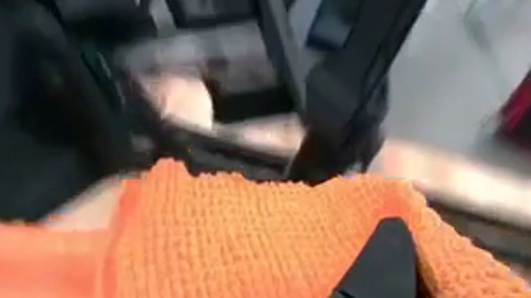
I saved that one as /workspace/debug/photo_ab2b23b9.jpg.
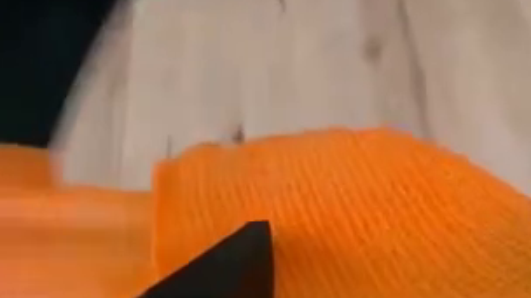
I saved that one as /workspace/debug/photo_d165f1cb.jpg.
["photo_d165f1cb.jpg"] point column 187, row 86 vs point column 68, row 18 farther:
point column 187, row 86
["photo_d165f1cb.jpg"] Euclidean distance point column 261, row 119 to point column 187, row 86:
69 mm
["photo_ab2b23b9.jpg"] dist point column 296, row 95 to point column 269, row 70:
13 mm
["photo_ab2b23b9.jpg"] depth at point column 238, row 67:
172 mm
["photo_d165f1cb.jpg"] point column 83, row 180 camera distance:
419 mm
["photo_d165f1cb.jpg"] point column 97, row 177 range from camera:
418 mm
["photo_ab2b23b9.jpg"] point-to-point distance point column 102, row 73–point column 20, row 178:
36 mm
